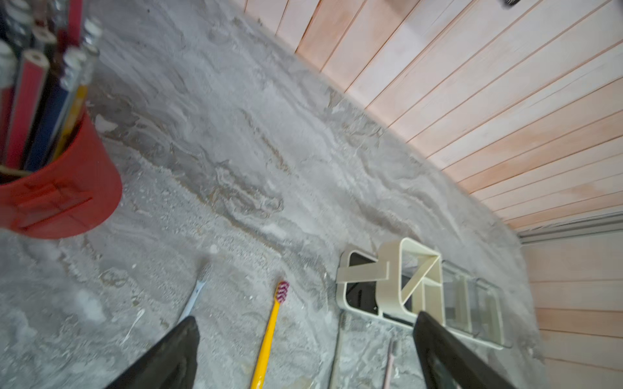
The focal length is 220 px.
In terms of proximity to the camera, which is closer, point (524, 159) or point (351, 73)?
point (351, 73)

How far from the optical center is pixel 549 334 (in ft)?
1.960

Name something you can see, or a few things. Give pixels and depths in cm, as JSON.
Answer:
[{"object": "yellow toothbrush", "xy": [266, 339], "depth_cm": 25.3}]

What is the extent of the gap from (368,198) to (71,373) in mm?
414

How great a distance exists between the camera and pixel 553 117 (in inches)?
16.95

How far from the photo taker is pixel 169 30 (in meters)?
0.322

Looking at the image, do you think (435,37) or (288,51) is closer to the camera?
(435,37)

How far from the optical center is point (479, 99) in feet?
1.434

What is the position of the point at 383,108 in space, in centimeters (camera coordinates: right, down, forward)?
(17.9, -19.5, 50.2)

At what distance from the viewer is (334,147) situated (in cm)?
41.1

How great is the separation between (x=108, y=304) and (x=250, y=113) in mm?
277

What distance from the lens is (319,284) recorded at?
1.023 feet

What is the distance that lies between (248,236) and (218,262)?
0.045 m

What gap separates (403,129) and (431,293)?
0.391m

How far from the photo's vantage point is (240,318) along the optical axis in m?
0.252

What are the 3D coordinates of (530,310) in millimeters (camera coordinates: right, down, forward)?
(603, 278, 582)

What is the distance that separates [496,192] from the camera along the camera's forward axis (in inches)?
24.20

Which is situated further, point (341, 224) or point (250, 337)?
point (341, 224)
